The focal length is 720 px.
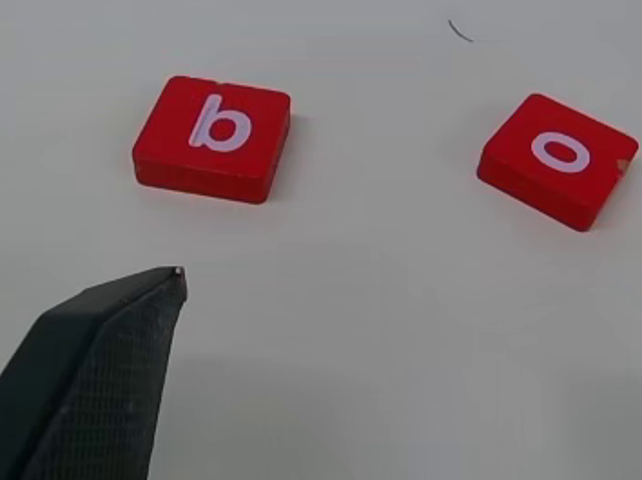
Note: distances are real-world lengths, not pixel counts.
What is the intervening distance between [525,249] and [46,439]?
0.133 meters

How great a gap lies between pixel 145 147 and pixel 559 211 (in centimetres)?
10.2

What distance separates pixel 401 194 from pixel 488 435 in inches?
2.67

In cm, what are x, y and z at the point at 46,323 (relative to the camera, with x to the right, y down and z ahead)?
(-2.9, 0.9, 7.6)

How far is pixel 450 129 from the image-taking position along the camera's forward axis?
19.8 centimetres

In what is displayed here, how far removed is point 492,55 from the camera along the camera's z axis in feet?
0.728

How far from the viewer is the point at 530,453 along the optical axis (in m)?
0.131

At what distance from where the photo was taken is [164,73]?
20.1cm

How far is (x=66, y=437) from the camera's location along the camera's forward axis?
66mm

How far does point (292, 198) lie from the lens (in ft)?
0.580

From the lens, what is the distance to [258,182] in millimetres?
168

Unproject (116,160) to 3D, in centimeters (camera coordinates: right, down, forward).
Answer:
(-5.0, -2.0, 17.9)

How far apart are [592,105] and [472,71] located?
0.037 metres

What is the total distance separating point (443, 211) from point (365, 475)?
7.4cm

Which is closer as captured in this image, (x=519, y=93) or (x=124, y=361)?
(x=124, y=361)

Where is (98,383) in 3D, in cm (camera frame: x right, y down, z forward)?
(-2.2, 1.4, 7.3)

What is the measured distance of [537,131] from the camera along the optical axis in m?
0.186

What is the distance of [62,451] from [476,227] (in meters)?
0.128

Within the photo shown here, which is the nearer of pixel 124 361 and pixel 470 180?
pixel 124 361

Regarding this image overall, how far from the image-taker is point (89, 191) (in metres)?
0.171
